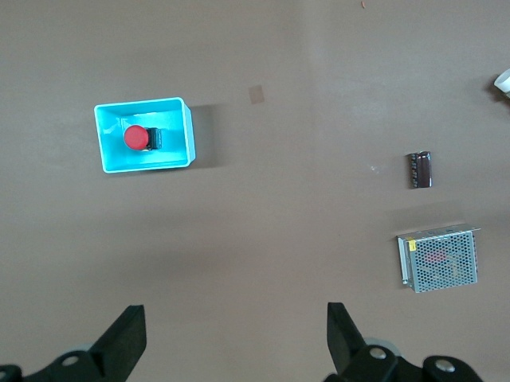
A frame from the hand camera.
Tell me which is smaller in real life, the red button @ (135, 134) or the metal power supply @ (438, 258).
The red button

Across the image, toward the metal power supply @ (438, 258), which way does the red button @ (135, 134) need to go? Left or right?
Right

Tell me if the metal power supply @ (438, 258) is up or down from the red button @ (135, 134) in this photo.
Down

